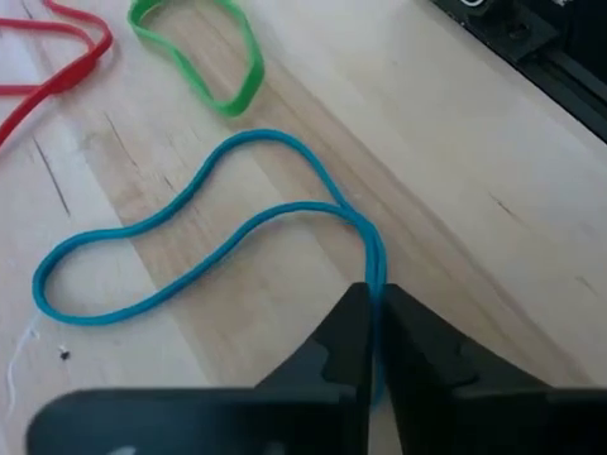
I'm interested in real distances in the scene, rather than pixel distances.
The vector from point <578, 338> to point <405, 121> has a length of 7 cm.
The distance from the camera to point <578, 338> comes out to 9 cm.
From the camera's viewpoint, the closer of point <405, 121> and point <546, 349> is point <546, 349>.
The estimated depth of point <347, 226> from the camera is 10 cm.
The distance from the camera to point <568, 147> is 11 cm.
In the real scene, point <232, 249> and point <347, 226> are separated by 3 cm, point to point.
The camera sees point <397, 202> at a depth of 10 cm.
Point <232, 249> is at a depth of 10 cm.
